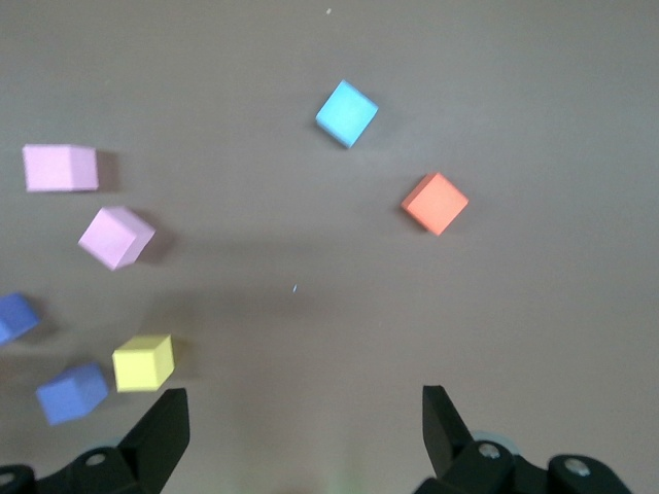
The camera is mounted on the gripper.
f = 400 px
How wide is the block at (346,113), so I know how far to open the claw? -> 6.1 cm
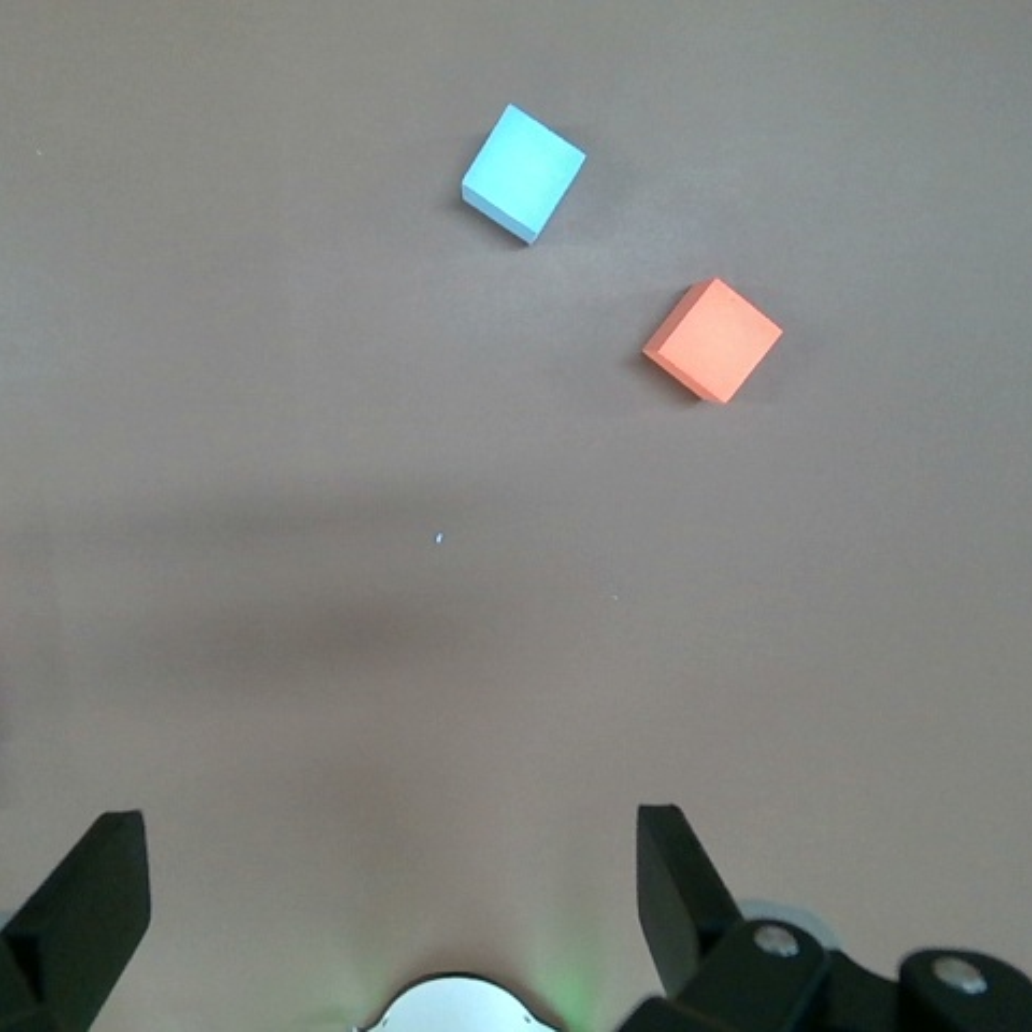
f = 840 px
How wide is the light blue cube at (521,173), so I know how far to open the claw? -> 6.2 cm
